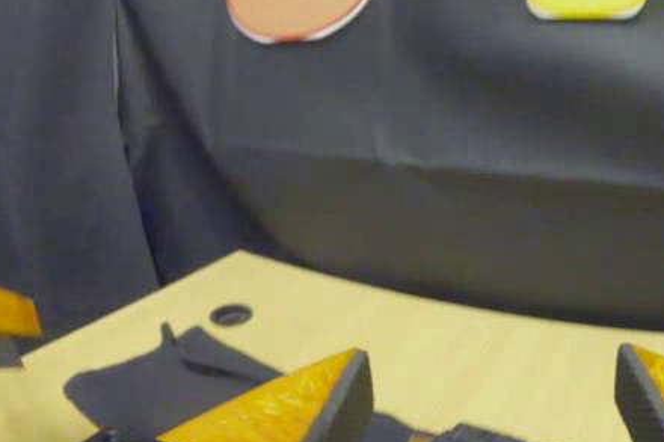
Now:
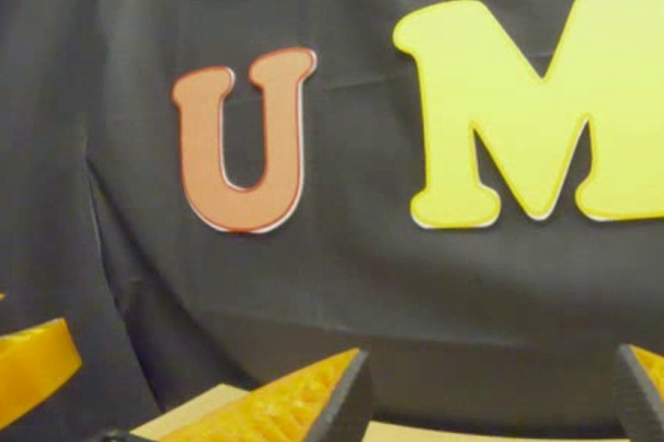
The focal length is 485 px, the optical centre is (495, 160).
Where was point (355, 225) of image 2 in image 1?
[445, 19]
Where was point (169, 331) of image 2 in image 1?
[184, 185]
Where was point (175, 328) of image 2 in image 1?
[192, 180]
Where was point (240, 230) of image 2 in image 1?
[291, 37]
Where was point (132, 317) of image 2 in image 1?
[142, 167]
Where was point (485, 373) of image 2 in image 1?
[599, 226]
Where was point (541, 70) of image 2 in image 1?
out of view
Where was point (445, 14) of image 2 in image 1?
out of view
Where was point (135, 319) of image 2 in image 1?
[146, 168]
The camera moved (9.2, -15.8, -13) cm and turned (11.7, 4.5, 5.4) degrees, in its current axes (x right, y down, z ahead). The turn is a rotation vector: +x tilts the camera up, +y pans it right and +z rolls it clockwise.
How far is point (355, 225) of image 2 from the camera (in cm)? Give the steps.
In image 1: (445, 19)
Lens distortion: too large to triangulate
Estimated depth ≈ 63.8 cm
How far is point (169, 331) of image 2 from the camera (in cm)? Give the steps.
In image 1: (184, 185)
Lens distortion: too large to triangulate
Estimated depth ≈ 75.5 cm
